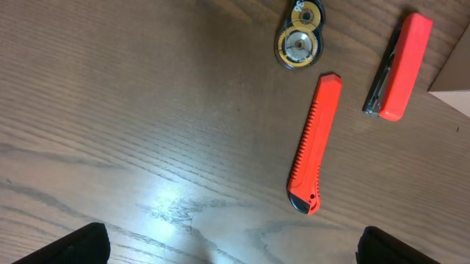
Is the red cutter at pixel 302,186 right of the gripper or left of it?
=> Right
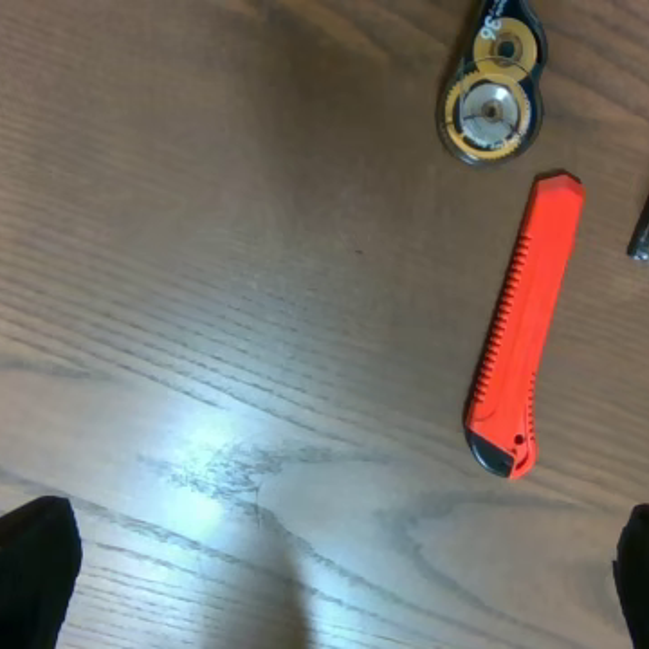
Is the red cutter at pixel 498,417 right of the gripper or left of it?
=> Right
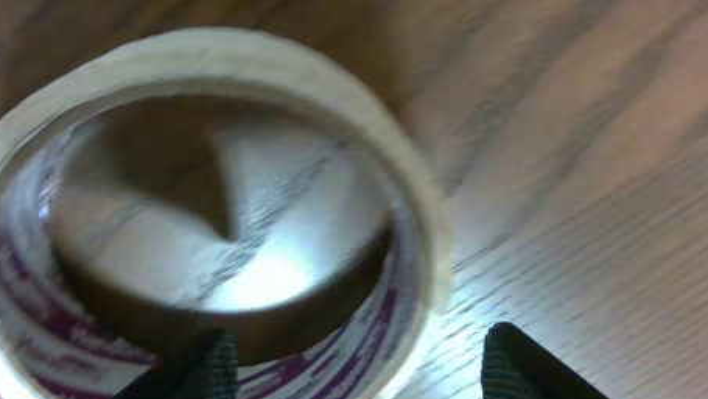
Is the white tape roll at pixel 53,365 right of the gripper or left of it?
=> Left
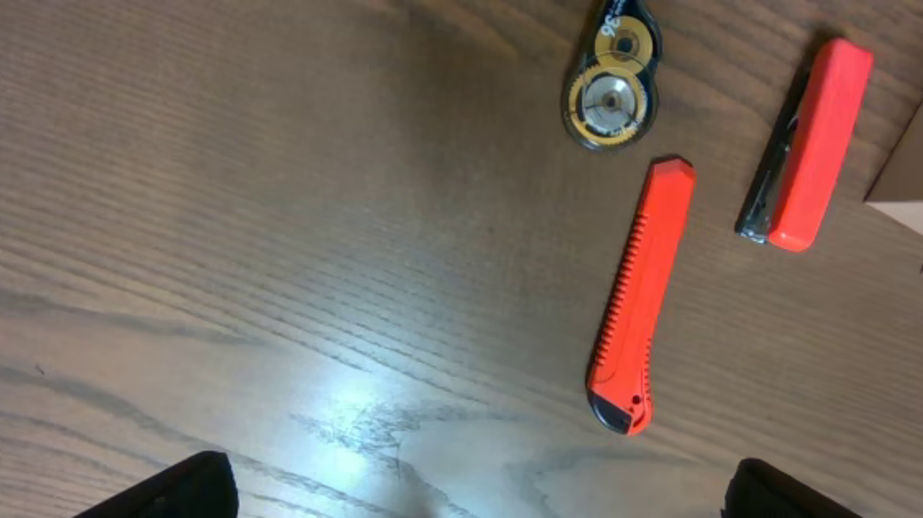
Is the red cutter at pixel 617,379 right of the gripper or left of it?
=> Right
